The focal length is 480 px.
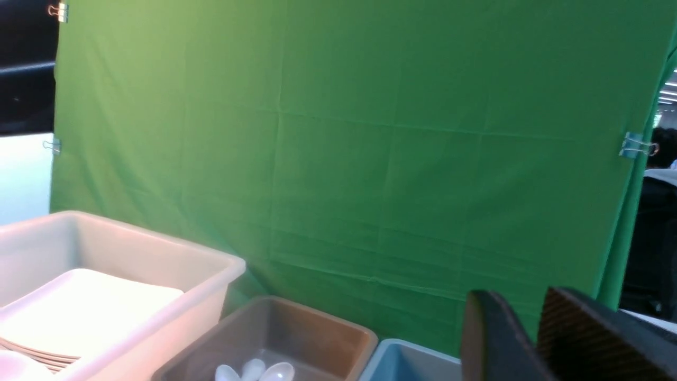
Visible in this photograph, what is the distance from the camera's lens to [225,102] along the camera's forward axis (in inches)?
32.23

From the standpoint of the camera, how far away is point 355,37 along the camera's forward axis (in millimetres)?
722

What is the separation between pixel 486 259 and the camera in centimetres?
71.9

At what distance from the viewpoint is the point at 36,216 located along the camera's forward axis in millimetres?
1032

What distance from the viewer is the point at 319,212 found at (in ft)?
2.62

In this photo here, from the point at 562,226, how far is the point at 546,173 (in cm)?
7.7

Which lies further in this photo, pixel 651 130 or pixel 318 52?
pixel 318 52

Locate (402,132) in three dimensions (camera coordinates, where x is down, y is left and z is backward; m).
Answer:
(-0.101, -0.081, -0.724)

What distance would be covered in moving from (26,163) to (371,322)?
0.82m

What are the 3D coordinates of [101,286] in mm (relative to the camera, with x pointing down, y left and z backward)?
(157, 444, -868)

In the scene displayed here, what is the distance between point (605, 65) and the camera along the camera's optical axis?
614 mm

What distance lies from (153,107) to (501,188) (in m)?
0.62

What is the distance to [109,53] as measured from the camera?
2.911 feet

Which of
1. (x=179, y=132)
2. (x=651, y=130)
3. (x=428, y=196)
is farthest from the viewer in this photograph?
(x=179, y=132)

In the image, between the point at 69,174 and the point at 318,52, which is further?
the point at 69,174

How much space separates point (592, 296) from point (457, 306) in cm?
18.9

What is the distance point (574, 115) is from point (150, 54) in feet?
2.30

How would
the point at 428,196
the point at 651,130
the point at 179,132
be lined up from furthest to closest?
1. the point at 179,132
2. the point at 428,196
3. the point at 651,130

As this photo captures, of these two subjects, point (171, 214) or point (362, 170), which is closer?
point (362, 170)

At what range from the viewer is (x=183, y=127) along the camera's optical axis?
2.813 feet

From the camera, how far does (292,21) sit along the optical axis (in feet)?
2.47

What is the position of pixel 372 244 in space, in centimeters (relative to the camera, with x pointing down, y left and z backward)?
(7.4, -3.9, -77.8)

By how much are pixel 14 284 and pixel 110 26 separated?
0.49 metres
